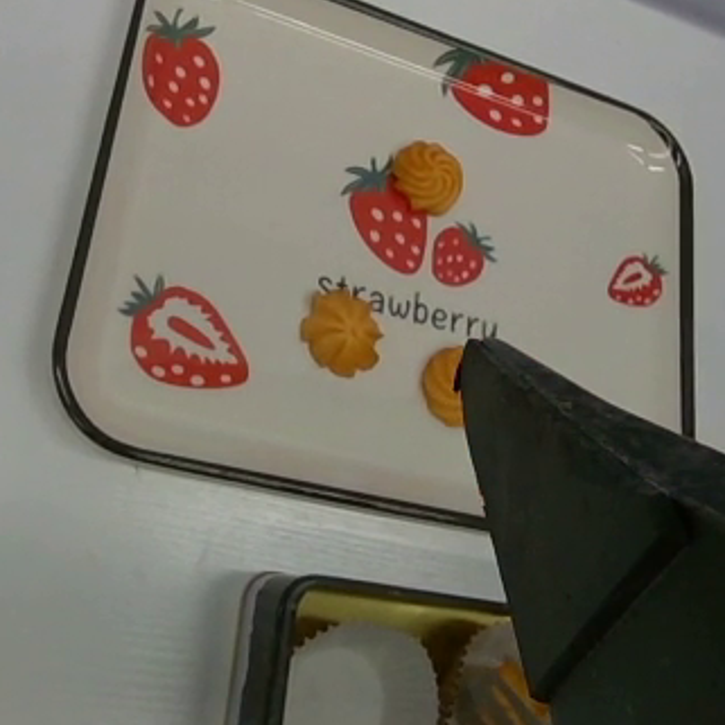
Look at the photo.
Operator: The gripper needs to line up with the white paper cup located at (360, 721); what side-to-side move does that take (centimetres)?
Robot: Maybe 5.2 cm right.
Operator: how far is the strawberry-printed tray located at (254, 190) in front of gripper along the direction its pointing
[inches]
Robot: Around 8.9 in to go.
